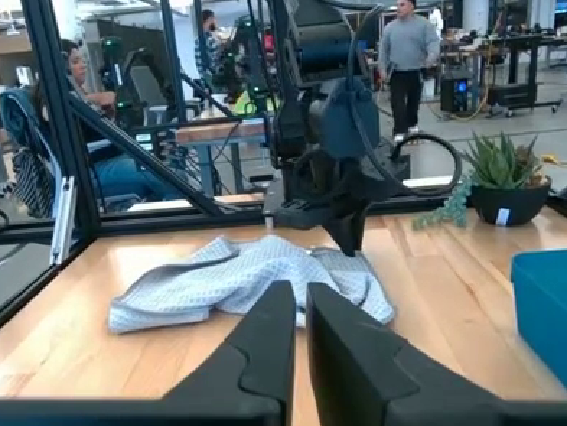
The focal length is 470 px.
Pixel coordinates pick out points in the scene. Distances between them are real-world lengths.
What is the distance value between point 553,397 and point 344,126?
29.1 cm

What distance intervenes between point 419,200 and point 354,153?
0.30 metres

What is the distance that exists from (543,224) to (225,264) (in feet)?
1.44

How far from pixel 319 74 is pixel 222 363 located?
49.4cm

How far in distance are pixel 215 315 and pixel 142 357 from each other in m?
0.10

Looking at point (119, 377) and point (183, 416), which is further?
point (119, 377)

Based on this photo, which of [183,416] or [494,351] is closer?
[183,416]

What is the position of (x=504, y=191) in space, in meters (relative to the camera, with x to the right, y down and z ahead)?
(0.287, -0.028, 0.626)

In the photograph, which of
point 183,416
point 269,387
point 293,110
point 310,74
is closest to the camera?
point 183,416

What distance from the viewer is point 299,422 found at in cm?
33.6

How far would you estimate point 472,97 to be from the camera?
4755 millimetres

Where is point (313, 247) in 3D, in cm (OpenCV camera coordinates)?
(4.1, 4.8, 65.0)

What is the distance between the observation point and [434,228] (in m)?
0.68

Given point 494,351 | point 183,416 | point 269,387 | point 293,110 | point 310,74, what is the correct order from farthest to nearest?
point 293,110 → point 310,74 → point 494,351 → point 269,387 → point 183,416

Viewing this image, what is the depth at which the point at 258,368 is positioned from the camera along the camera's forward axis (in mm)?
64

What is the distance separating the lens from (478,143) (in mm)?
651

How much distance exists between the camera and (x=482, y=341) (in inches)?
16.40

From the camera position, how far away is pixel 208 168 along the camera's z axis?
198.7 centimetres

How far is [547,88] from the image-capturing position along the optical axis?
5299 mm

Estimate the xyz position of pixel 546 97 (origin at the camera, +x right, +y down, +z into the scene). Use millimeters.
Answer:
(2832, -1245, 5244)

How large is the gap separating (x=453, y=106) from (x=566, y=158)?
138.6cm

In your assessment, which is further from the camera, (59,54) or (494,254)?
(59,54)

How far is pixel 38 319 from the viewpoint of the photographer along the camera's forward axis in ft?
1.71
